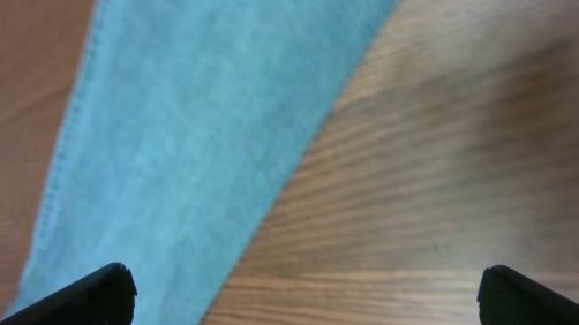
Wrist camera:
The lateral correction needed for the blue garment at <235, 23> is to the left.
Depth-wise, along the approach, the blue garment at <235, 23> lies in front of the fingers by 19.6 centimetres.
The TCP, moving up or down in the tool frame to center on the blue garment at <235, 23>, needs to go 4.2 centimetres up.
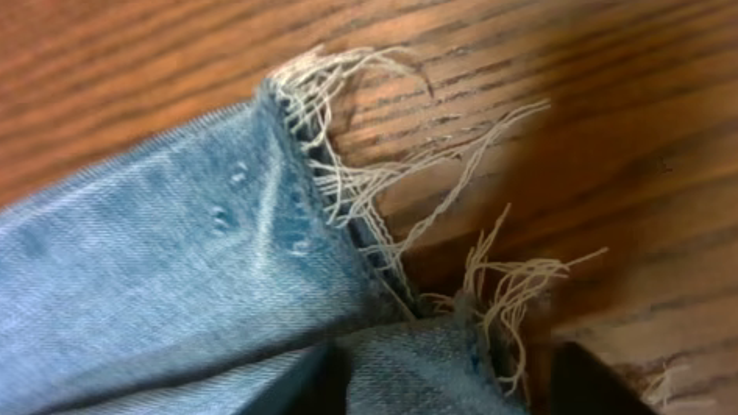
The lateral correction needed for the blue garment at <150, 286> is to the left.
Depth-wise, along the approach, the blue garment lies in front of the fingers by 2.8 centimetres.
